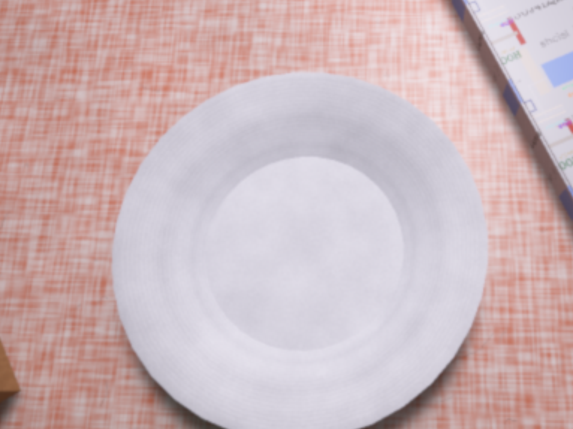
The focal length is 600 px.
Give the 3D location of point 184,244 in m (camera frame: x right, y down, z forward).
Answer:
(-0.039, 0.012, 0.245)

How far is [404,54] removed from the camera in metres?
0.260

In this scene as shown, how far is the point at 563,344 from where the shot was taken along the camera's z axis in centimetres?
21.4

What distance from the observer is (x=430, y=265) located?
22.2 centimetres

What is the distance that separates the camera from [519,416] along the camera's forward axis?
0.689ft

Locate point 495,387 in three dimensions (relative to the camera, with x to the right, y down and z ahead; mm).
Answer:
(79, 66, 214)

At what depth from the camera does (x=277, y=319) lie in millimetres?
233

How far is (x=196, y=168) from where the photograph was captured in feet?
0.818

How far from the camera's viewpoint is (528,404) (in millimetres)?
210

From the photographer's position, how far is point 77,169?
0.272 meters
